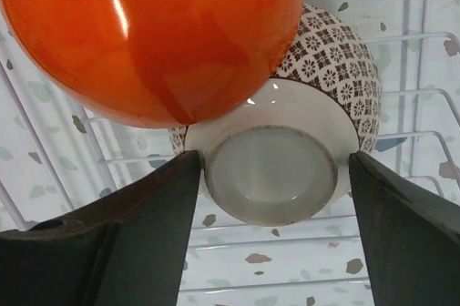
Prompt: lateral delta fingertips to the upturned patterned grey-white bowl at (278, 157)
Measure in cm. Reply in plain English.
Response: The left/right displacement of the upturned patterned grey-white bowl at (278, 157) relative to the tool tip is 0.2 centimeters to the right.

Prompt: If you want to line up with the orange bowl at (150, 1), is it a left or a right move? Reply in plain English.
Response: To grasp the orange bowl at (150, 1), the jaws have to slide left.

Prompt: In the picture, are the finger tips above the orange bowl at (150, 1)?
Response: No.

